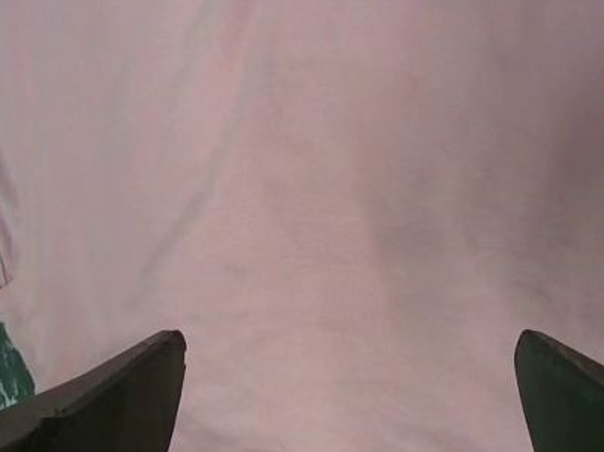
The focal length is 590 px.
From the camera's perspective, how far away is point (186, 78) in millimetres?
278

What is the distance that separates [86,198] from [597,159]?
293 mm

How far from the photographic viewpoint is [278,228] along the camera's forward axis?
0.840 feet

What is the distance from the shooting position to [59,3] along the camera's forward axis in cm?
34.0

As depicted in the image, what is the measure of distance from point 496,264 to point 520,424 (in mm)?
57

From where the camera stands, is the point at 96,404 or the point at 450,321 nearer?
the point at 96,404

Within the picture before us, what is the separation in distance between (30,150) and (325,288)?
0.828 feet

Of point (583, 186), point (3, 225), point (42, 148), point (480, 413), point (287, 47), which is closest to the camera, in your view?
point (583, 186)

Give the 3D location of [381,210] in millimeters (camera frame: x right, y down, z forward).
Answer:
(30, -6, 217)

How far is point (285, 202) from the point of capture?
250 millimetres

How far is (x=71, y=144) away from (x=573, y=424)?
0.33m

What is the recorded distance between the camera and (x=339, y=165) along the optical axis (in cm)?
22.7

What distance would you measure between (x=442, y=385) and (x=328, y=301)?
2.32 inches

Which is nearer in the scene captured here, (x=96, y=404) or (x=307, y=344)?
(x=96, y=404)

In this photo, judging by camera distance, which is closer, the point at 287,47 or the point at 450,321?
the point at 450,321

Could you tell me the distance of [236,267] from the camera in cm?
28.1

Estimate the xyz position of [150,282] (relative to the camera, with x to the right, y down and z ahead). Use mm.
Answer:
(-84, 32, 334)

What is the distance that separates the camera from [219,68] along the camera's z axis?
0.26 m

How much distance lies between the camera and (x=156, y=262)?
1.070 ft

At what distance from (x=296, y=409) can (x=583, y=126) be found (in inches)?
7.04

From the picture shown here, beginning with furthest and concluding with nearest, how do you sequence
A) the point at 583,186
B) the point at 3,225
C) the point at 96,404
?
the point at 3,225, the point at 583,186, the point at 96,404

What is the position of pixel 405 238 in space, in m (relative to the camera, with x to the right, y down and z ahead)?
(0.038, 0.005, 0.212)

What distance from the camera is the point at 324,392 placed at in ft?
0.84
